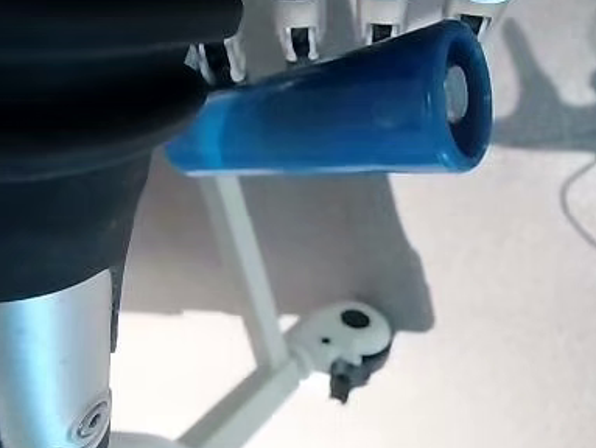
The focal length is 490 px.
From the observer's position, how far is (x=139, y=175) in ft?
0.236

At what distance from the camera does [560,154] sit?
1.304ft

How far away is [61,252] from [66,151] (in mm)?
17

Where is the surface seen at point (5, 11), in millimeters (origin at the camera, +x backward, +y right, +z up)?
(-43, -25, 18)

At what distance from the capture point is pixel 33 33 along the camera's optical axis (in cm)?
4.5

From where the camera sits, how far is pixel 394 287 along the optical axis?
536 mm

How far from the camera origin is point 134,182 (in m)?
0.071

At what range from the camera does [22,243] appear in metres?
0.059

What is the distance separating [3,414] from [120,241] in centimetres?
4.4

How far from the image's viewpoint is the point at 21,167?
0.050 m

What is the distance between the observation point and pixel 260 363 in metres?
0.590

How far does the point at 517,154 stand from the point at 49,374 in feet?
1.349

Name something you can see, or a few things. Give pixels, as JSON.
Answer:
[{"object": "blue handle", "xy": [346, 105]}]

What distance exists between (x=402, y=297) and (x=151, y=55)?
0.506 meters

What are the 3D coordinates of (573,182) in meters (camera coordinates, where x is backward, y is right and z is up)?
(-0.401, 0.232, 0.035)
